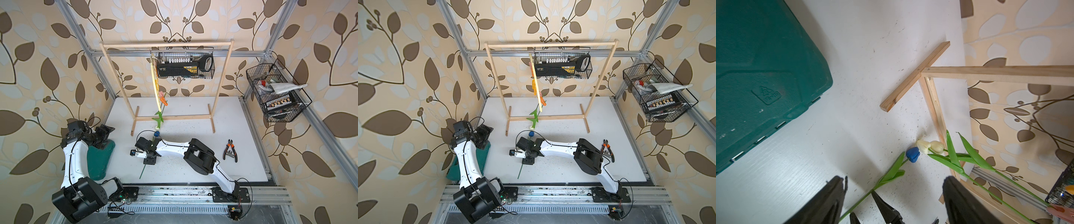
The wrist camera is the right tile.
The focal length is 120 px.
| gripper lateral delta to the green case at pixel x=764, y=67 | Left: 12.8 cm. |
| TCP vertical move in camera frame for the green case at pixel x=764, y=67 | Up. |
| forward TCP travel left to the green case at pixel x=764, y=67 | 6.6 cm. |
